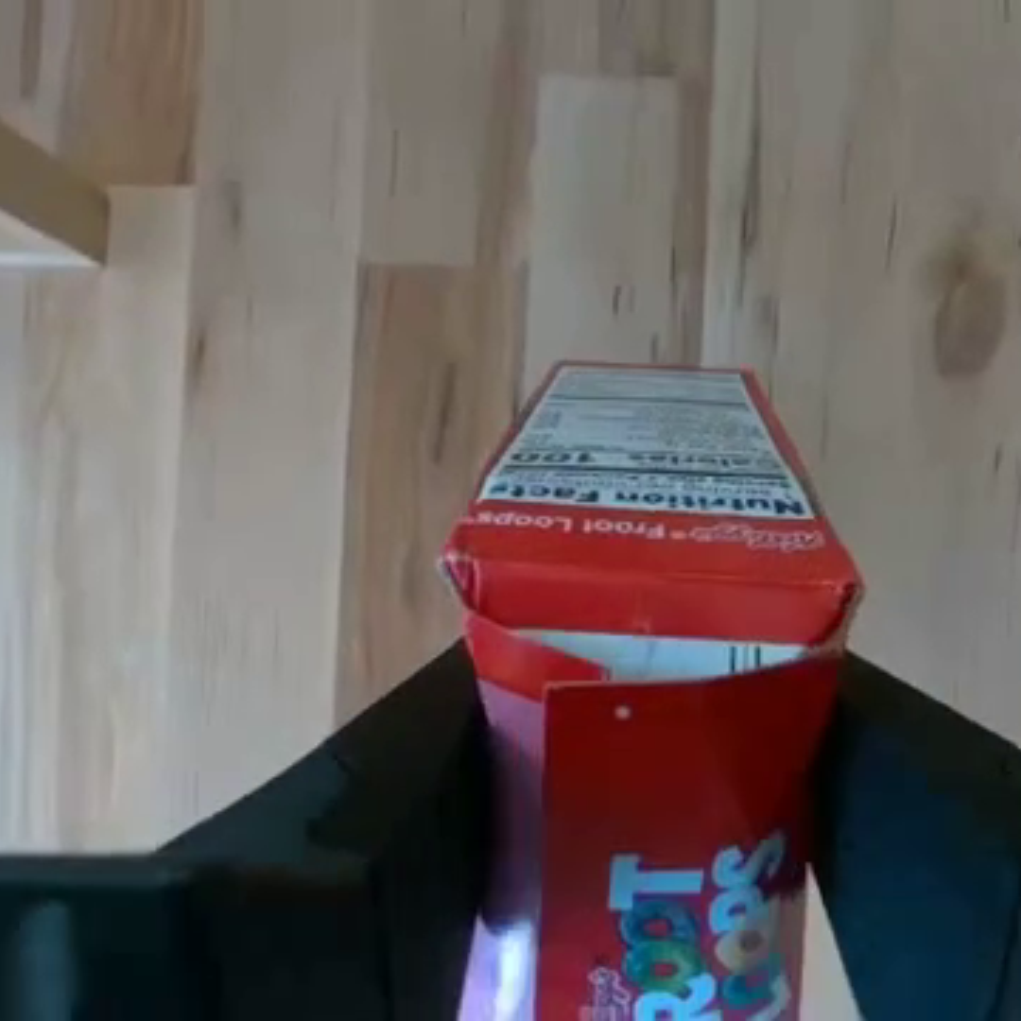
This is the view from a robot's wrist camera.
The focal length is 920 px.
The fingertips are 4.7 in off the table.
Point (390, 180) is 0.0 in above the table.
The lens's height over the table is 9.0 in.
